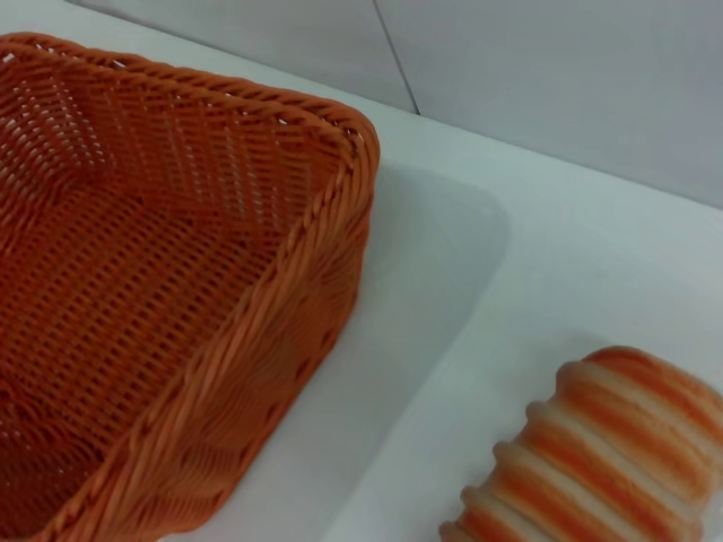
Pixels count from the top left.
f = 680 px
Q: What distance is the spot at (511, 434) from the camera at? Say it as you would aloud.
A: twenty-six centimetres
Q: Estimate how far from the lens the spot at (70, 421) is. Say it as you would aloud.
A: thirty-three centimetres
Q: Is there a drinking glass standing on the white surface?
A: No, there is no drinking glass in view.
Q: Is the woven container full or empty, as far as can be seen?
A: It looks empty
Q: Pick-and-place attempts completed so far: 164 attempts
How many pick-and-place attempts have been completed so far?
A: 164 attempts
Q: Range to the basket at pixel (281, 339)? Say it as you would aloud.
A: twenty-five centimetres
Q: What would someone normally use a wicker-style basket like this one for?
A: It is normally used for holding or carrying things such as bread or fruit.
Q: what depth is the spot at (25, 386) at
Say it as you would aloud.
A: thirty-five centimetres
